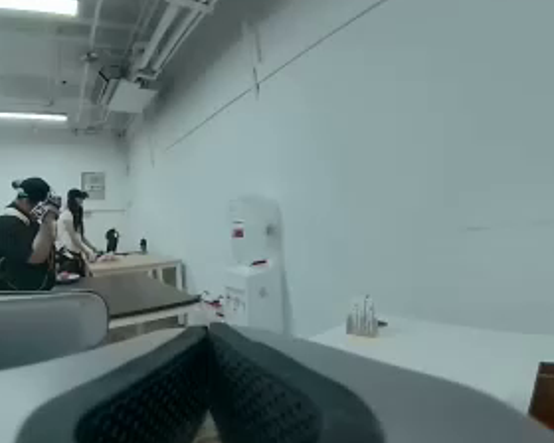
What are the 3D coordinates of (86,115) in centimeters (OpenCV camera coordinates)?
(-332.3, -182.7, 432.1)

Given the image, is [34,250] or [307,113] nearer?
[34,250]

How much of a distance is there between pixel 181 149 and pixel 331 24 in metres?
2.282

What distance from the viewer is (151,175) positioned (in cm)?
413.0

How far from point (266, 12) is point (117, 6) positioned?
1.929 meters

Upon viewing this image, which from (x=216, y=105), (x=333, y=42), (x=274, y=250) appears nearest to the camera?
(x=333, y=42)

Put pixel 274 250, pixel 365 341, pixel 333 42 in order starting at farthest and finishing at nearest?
1. pixel 274 250
2. pixel 333 42
3. pixel 365 341

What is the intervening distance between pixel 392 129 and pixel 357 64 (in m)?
0.399

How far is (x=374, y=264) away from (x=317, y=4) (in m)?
1.484

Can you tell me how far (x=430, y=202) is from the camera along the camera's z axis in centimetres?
125.3

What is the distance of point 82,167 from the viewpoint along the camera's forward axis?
4770mm

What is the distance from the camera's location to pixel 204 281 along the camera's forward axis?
116.91 inches

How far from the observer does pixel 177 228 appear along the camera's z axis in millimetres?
3459

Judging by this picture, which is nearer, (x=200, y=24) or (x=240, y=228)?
(x=240, y=228)

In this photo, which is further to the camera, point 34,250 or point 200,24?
point 200,24

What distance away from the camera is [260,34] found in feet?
6.440

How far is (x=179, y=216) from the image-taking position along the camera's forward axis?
3375 millimetres

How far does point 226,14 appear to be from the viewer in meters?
2.258

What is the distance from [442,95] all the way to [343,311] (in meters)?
1.163

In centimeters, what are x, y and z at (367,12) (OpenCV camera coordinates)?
(50.3, -102.6, 130.8)

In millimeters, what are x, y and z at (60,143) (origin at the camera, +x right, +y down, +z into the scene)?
(-3987, -1383, 4468)

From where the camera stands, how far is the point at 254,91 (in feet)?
6.860

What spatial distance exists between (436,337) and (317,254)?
89.3 centimetres
